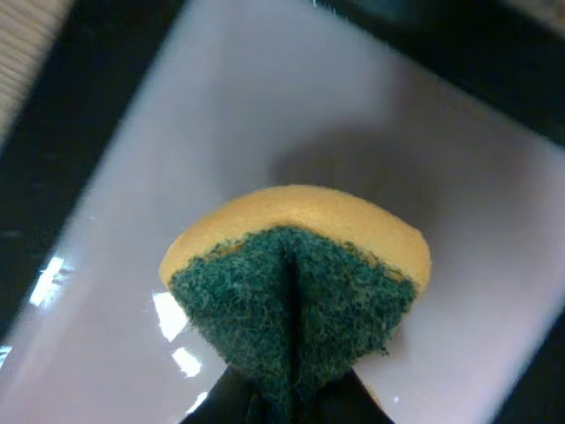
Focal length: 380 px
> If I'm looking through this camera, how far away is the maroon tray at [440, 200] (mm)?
135
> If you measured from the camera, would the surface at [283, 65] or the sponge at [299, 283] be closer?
sponge at [299, 283]
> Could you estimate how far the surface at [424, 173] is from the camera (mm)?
134
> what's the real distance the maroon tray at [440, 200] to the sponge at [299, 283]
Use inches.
3.5
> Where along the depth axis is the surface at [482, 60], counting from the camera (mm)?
116
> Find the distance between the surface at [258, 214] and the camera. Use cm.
6.9
